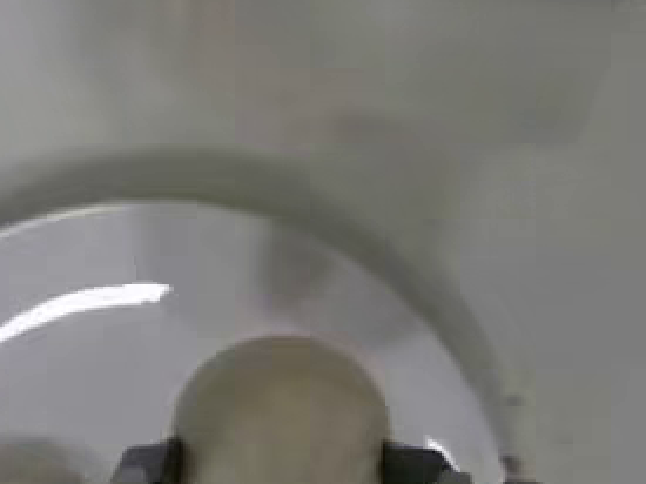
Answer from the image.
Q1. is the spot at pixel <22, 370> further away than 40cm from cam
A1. no

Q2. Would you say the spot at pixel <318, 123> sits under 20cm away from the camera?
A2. no

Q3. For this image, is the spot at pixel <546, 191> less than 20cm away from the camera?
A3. no

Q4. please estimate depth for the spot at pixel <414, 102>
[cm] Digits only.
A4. 37.0

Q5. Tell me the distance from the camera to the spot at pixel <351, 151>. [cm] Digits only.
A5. 36.3

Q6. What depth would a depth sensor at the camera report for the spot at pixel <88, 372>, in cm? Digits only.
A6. 32.9

